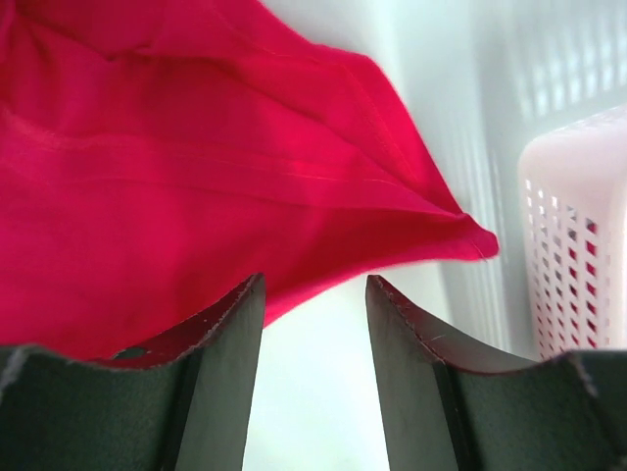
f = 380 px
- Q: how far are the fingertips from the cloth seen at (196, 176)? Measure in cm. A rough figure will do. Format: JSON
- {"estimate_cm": 8}
